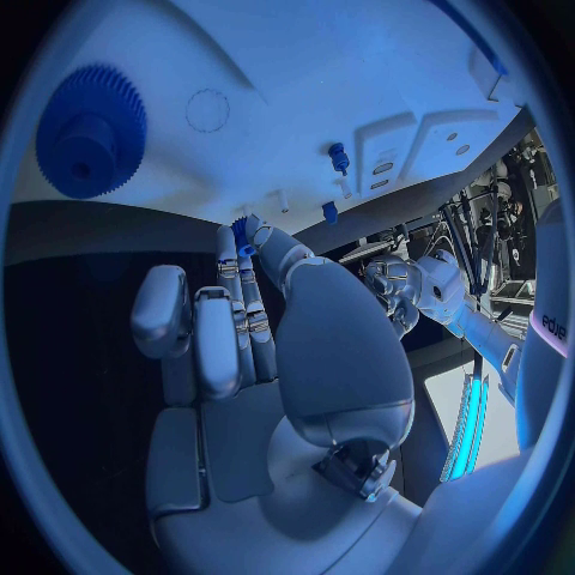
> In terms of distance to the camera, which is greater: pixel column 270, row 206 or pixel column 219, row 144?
pixel column 270, row 206
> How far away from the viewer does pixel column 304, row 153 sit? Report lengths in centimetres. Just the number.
11.3
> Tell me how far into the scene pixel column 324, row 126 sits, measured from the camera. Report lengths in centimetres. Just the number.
9.0
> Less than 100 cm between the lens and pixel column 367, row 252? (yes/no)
No.
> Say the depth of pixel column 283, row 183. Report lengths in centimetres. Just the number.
14.6
